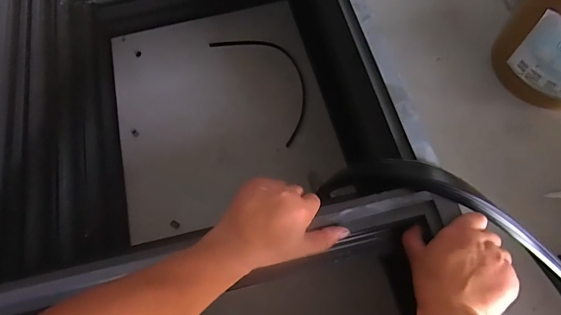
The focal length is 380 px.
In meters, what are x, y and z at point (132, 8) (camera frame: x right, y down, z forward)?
(-0.390, -0.395, 1.013)

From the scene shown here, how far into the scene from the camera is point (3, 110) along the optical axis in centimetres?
58.4

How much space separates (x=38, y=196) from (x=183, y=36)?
1.922 ft

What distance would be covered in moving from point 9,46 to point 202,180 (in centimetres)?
42.9

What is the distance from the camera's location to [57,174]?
26.70 inches

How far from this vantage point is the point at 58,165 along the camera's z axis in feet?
2.261

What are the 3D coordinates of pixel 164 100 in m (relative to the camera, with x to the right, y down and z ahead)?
(-0.286, -0.140, 0.946)

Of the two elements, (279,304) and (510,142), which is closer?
(279,304)

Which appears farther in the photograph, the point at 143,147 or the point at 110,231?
the point at 143,147

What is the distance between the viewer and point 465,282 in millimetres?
361

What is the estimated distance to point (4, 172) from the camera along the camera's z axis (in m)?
0.553

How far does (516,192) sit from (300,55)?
599 mm

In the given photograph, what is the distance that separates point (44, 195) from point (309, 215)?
47.1cm

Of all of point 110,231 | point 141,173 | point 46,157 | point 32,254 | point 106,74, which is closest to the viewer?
point 32,254

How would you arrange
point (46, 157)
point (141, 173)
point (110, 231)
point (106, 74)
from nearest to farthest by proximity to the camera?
point (46, 157) < point (110, 231) < point (141, 173) < point (106, 74)

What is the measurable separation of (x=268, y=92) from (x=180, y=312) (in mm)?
712

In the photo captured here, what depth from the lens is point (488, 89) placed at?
3.107 ft

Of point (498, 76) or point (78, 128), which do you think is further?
point (498, 76)

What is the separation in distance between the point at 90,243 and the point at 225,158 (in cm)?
32.7

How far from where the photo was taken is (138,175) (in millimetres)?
870

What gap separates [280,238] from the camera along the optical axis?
1.270 ft

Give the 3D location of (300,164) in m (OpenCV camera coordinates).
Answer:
(0.047, 0.015, 0.885)

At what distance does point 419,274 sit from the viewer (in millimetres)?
395
